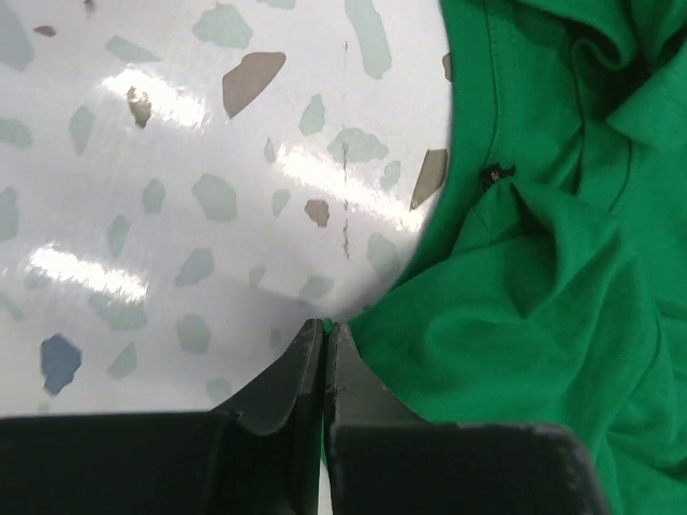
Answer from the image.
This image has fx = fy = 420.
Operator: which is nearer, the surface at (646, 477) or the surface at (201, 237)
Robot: The surface at (201, 237) is in front.
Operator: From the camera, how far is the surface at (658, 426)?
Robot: Around 182 millimetres.
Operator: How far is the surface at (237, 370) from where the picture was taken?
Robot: Roughly 159 millimetres from the viewpoint.
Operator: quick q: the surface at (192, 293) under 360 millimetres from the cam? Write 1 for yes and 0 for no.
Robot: 1
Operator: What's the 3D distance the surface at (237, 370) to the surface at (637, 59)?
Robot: ~184 millimetres
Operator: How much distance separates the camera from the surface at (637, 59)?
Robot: 146 millimetres or so.
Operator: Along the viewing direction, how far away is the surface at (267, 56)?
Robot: Depth: 139 millimetres.
